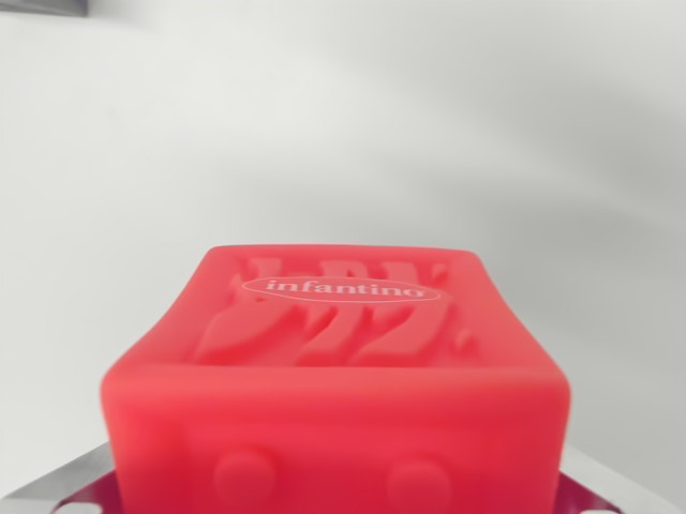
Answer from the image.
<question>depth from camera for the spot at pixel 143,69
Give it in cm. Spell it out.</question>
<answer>twenty-four centimetres</answer>
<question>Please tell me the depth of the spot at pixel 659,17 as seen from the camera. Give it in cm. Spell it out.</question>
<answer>twenty-three centimetres</answer>
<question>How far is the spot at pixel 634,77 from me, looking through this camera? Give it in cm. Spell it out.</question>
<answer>twenty-four centimetres</answer>
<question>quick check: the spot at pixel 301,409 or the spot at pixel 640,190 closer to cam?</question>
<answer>the spot at pixel 301,409</answer>
